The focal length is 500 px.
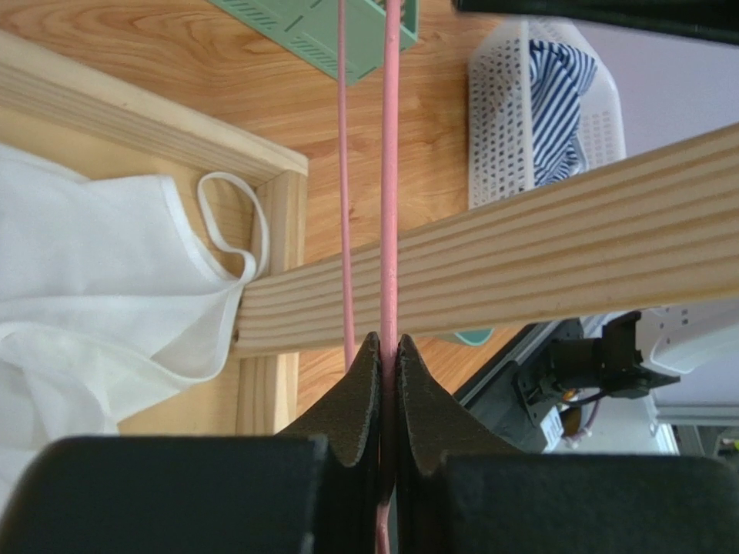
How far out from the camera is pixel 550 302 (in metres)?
0.165

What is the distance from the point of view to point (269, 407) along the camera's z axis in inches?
12.31

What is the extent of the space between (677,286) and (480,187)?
0.432m

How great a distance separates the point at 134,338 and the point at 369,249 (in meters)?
0.153

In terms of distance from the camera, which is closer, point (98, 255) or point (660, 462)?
point (660, 462)

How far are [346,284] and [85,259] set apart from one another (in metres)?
0.154

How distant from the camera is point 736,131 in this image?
0.432 feet

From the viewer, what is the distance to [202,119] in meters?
0.307

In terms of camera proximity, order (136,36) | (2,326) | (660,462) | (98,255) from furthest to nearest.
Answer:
(136,36) → (98,255) → (2,326) → (660,462)

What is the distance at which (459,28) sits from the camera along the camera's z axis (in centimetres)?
63.6

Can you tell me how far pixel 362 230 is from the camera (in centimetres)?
45.8

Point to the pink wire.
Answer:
[390, 173]

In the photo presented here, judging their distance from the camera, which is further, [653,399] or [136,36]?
[653,399]

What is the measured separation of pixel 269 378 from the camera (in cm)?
31.8

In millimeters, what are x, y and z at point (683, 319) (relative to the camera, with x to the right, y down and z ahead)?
(302, 41, 462)

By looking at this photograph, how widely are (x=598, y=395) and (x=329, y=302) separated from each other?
51.8 cm

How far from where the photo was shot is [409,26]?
41.7 cm

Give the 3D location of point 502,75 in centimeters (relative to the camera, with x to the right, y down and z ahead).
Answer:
(14.8, -22.4, 54.9)
